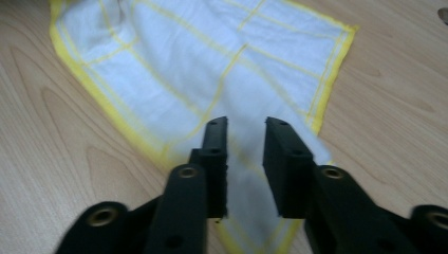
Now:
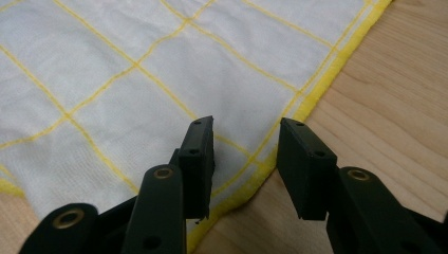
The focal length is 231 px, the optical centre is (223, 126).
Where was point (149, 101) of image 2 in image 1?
hidden
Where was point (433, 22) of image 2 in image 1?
[438, 131]
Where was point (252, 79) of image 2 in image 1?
hidden
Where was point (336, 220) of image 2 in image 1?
on the gripper
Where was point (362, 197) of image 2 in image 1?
on the gripper
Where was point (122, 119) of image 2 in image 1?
hidden
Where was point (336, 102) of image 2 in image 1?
hidden
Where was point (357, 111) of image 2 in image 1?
hidden
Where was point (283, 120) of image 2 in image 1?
on the gripper
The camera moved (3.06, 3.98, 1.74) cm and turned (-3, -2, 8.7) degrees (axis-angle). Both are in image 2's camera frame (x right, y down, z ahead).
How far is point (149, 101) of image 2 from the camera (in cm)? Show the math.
Match in image 1: hidden, so can't triangulate
Depth by eye ≈ 12.4 cm
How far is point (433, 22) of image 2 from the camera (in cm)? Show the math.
Match in image 1: (438, 131)
Lens distortion: small
Corrected for the turn = (438, 131) rotated by (3, 2, -8.7) degrees = (452, 84)
Parallax in y = 84 − 22 = 62 px
Pixels from centre = 84 − 126 = -42 px
Depth = (focal length × move down − pixels from centre × move ahead) ÷ parallax = (231 × 3.98 − (-42) × 1.74) ÷ 62 = (919.38 − (-73.08)) ÷ 62 = 992.46 ÷ 62 = 16.0 cm
